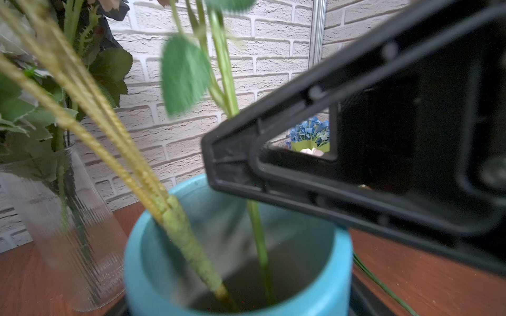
(1) How far should you strafe to line up with the vase at column 78, row 235, in cm?
Solution: left by 20.7 centimeters
(2) Along the line the hand is pointing, how far ahead of the fingertips does the vase at column 78, row 235 lie, in cm?
Solution: approx. 9.2 centimeters
